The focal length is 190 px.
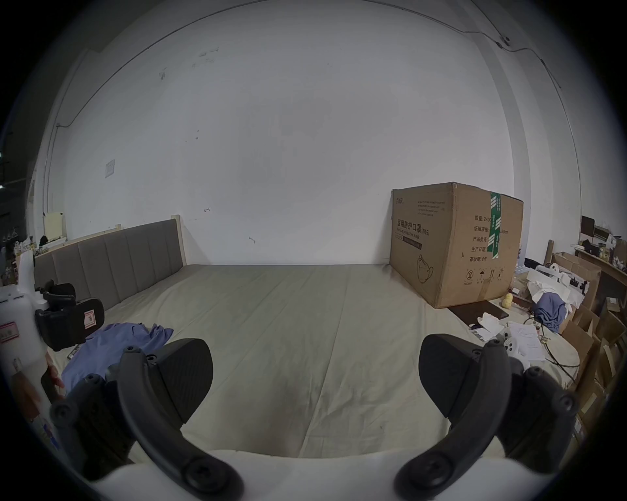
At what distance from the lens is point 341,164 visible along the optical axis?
42.05 inches

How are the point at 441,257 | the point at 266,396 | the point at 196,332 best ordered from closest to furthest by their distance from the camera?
the point at 266,396
the point at 196,332
the point at 441,257

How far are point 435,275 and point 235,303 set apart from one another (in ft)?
2.712

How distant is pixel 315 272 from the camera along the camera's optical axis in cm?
106.1

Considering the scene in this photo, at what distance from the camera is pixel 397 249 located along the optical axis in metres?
1.060

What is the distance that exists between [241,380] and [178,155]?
149.8 centimetres

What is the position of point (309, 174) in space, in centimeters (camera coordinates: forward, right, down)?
(108.9, -2.4, -47.4)

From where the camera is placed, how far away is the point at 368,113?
0.956 meters

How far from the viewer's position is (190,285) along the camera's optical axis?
0.849 meters

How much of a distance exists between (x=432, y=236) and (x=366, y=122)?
83.4 centimetres

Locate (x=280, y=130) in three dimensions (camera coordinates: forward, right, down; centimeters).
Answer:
(101.5, -20.7, -76.4)

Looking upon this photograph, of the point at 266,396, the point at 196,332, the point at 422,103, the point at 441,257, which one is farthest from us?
the point at 422,103

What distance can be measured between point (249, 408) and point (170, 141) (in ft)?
5.551

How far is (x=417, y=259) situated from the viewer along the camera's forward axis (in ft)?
2.656

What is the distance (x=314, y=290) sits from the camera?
2.746 feet

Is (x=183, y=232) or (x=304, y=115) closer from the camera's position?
(x=304, y=115)

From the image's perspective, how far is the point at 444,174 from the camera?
103.9 cm

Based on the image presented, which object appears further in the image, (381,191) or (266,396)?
(381,191)

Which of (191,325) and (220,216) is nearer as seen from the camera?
(191,325)

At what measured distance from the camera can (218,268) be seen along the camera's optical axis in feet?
3.706

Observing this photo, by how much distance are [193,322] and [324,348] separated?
0.468m

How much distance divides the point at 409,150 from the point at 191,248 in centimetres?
170.3

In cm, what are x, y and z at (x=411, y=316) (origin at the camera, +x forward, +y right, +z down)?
(59.0, 35.8, 24.1)
